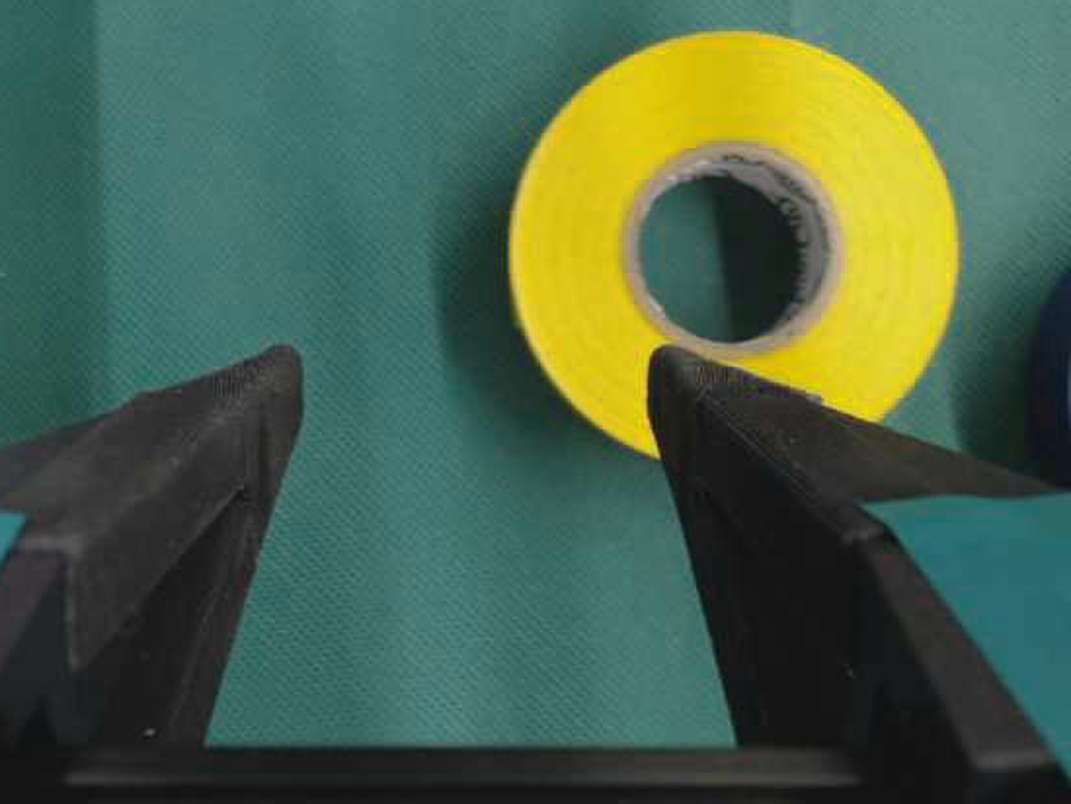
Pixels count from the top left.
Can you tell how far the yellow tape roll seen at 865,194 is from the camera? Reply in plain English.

As far as I can tell, the yellow tape roll seen at 865,194 is 207 millimeters from the camera.

